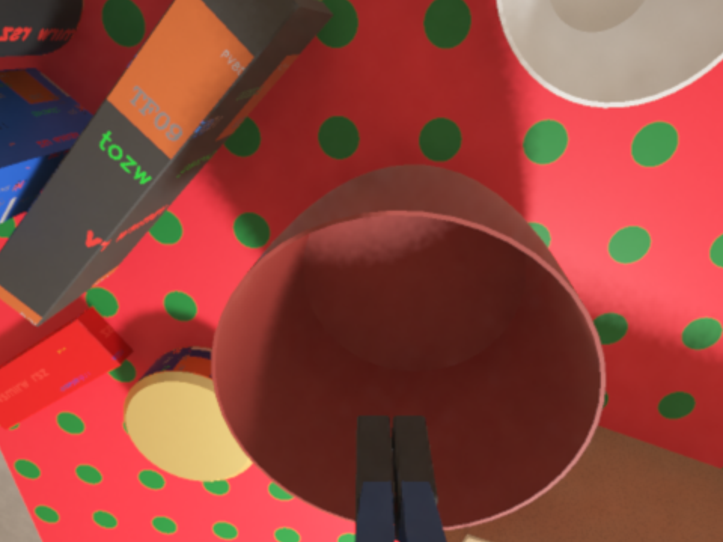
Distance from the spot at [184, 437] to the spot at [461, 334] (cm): 17.6
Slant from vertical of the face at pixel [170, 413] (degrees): 90
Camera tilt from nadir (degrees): 25
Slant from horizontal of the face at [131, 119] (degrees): 0
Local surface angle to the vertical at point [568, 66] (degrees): 30
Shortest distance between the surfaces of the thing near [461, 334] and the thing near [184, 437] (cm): 5.2
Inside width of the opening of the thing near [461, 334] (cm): 13.7
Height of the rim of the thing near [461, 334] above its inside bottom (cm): 10.4
